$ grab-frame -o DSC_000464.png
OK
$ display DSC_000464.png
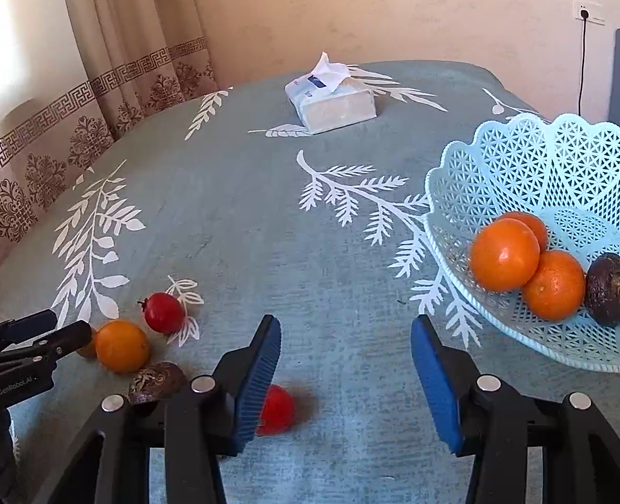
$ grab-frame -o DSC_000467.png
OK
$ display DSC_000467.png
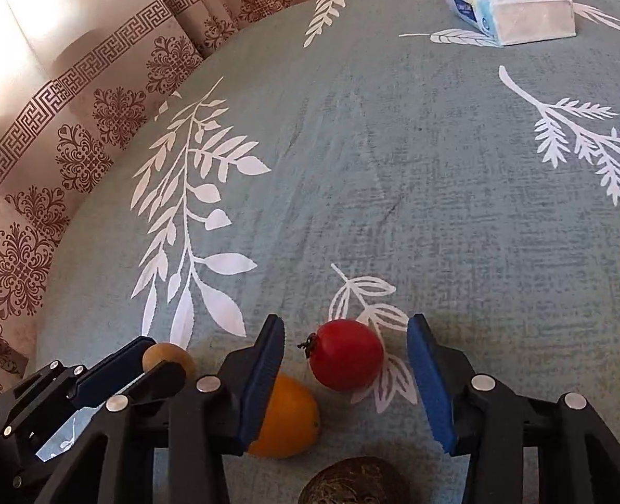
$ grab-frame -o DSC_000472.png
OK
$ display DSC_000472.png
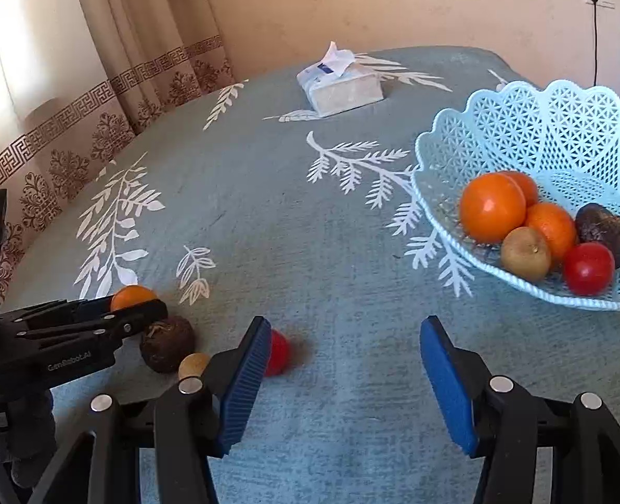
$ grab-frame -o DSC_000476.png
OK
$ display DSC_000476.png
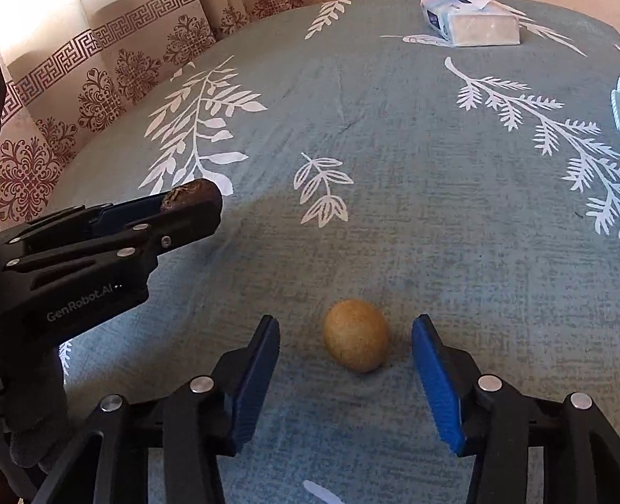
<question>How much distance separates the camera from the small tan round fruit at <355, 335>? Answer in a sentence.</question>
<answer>I'd say 11.1 centimeters.</answer>
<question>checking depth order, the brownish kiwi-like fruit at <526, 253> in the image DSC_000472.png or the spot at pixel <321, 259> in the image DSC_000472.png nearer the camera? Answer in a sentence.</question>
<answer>The brownish kiwi-like fruit at <526, 253> in the image DSC_000472.png is in front.</answer>
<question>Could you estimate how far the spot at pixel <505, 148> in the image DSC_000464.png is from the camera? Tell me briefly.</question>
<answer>Roughly 20.8 centimeters from the viewpoint.</answer>
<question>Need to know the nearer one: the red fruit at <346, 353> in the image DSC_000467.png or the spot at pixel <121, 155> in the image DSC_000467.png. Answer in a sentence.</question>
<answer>The red fruit at <346, 353> in the image DSC_000467.png is nearer the lens.</answer>
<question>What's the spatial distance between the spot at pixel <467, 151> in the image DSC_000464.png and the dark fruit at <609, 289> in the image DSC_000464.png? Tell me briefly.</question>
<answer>About 13.9 centimeters apart.</answer>
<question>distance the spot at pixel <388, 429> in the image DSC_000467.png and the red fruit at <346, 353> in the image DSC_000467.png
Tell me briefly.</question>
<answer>About 3.6 centimeters apart.</answer>
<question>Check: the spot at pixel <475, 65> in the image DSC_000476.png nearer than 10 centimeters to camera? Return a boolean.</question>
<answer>false</answer>
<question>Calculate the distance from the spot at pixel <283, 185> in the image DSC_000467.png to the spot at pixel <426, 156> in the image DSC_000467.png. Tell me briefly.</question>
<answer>Looks like 9.5 centimeters.</answer>
